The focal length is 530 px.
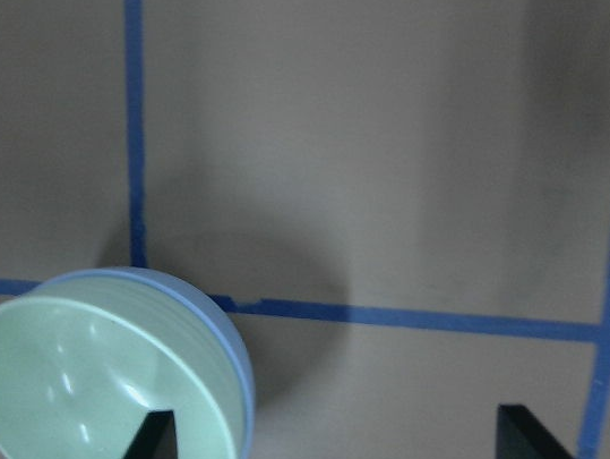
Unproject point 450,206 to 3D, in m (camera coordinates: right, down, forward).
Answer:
(0.071, -0.011, 0.259)

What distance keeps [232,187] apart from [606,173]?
179 mm

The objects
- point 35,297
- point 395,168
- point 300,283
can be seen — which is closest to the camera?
point 35,297

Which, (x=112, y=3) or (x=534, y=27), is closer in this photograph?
(x=534, y=27)

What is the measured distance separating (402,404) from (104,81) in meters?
0.234

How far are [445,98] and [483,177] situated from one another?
0.042m

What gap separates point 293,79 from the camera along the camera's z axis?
0.852 ft

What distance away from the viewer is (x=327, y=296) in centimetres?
27.9

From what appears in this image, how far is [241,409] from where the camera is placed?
9.27 inches

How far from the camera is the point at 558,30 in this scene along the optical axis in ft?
0.772

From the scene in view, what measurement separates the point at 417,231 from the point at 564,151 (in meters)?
0.076

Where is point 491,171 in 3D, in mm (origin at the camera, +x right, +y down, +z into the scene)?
(89, -27, 252)

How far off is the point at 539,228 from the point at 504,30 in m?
0.093

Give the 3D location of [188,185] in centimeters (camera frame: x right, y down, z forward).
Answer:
(-6.2, -2.4, 28.0)

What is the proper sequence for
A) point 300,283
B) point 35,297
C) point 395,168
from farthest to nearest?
point 300,283
point 395,168
point 35,297

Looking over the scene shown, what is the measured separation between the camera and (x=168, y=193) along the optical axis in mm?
283

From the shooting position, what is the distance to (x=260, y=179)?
273mm

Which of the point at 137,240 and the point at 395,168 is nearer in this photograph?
the point at 395,168

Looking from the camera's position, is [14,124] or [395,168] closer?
[395,168]

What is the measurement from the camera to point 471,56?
0.244 m

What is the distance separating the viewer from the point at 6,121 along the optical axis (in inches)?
11.47

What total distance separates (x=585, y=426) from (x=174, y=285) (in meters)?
0.218

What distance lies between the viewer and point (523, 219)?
25.4 centimetres
